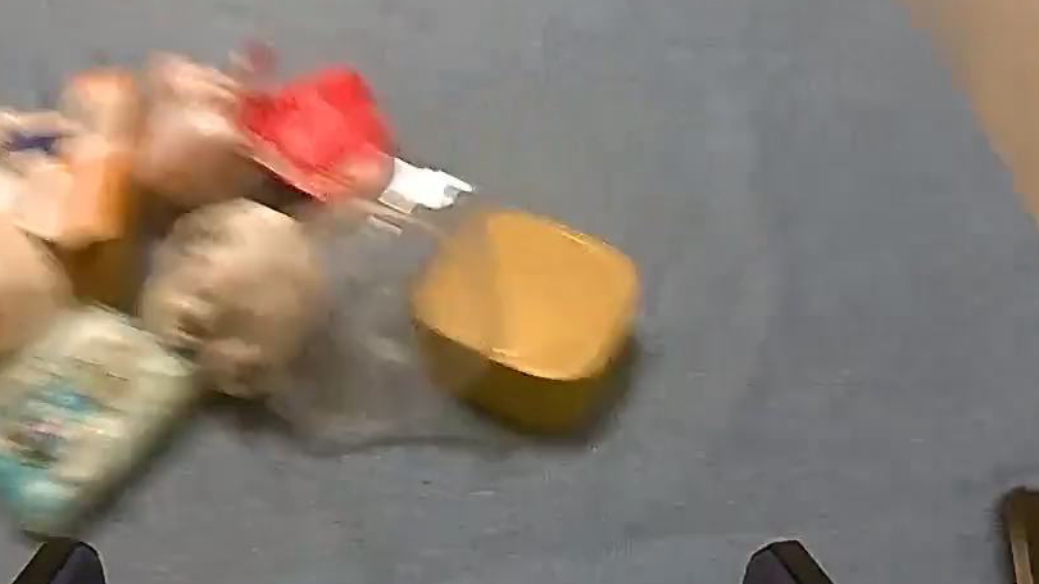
Rotate this picture by 180°. Which side is the cup at (523,320) on relative to the teal packet at (81,416), right or left? -> Left
If this photo were flipped upside down, would the teal packet at (81,416) appear below the cup at (523,320)? -> No
To tow the teal packet at (81,416) over to the cup at (523,320), which way should the robot drag it, right or left? -> Right
If you convert top-origin pixel y to y-up coordinates using y' = height - y, which has the smaller y', the teal packet at (81,416) or the cup at (523,320)? -> The teal packet
